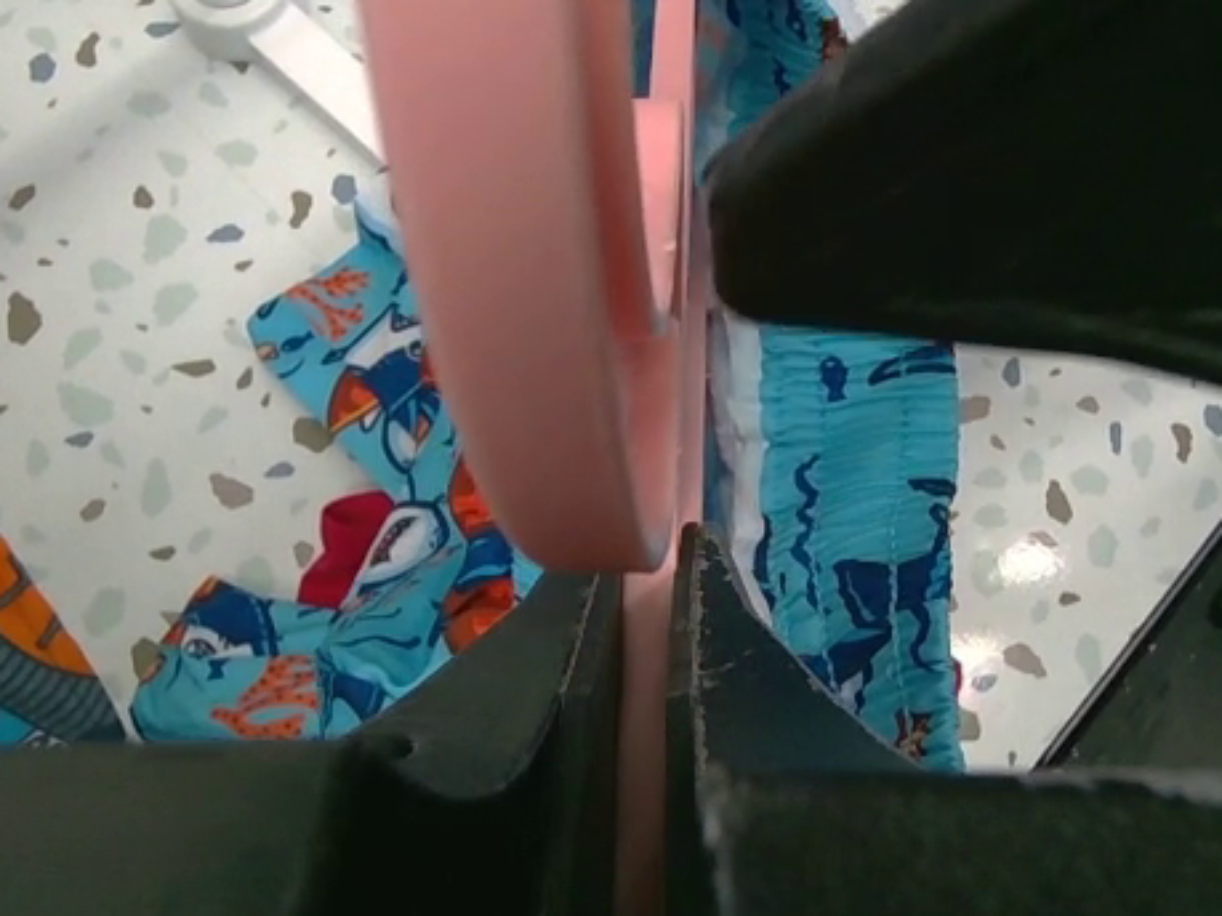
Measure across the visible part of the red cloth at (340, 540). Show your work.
Real size ≈ 5.1 cm
Edge pixels: (307, 603), (367, 492)
Size in the image = √((367 - 307)² + (603 - 492)²) = 126 px
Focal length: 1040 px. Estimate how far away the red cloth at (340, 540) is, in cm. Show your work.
Distance = focal length × real size / size in the image = 1040 × 5.1 / 126 = 42.1 cm
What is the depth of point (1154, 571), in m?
0.479
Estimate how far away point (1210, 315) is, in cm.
6.7
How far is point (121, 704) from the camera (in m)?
0.409
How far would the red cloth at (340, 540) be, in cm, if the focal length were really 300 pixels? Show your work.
Distance = focal length × real size / size in the image = 300 × 5.1 / 126 = 12.1 cm
